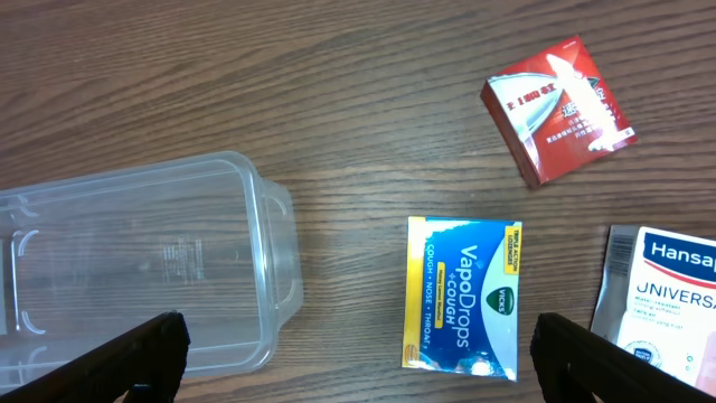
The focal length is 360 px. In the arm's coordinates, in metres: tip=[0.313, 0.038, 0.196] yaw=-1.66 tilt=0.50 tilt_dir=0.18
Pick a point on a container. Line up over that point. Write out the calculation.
Container: pixel (138, 242)
Spot straight below the gripper: (392, 255)
Offset right in the picture ≈ -0.240 m
Offset up in the picture ≈ 0.007 m
Picture right, in the arm's axes = (cos(yaw), sin(yaw)) = (cos(-1.66), sin(-1.66)) = (-0.089, -0.996)
Picture up, in the arm's axes = (-sin(yaw), cos(yaw)) = (0.996, -0.089)
Move = offset right · picture right + offset up · picture up = -0.240 · (-0.089, -0.996) + 0.007 · (0.996, -0.089) = (0.028, 0.238) m
Goal = tip + move = (0.313, 0.038) + (0.028, 0.238) = (0.341, 0.276) m
Distance to move = √(0.028² + 0.238²) = 0.240 m
Lined up to begin with (within 0.02 m)? 0.240 ≥ 0.02, so no
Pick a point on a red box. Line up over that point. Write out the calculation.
Red box: pixel (548, 99)
Spot straight below the gripper: (392, 255)
Offset right in the picture ≈ 0.113 m
Offset up in the picture ≈ 0.118 m
Picture right, in the arm's axes = (cos(yaw), sin(yaw)) = (cos(-1.66), sin(-1.66)) = (-0.089, -0.996)
Picture up, in the arm's axes = (-sin(yaw), cos(yaw)) = (0.996, -0.089)
Move = offset right · picture right + offset up · picture up = 0.113 · (-0.089, -0.996) + 0.118 · (0.996, -0.089) = (0.107, -0.123) m
Goal = tip + move = (0.313, 0.038) + (0.107, -0.123) = (0.420, -0.085) m
Distance to move = √(0.107² + (-0.123)²) = 0.163 m
Lined up to begin with (within 0.02 m)? 0.163 ≥ 0.02, so no
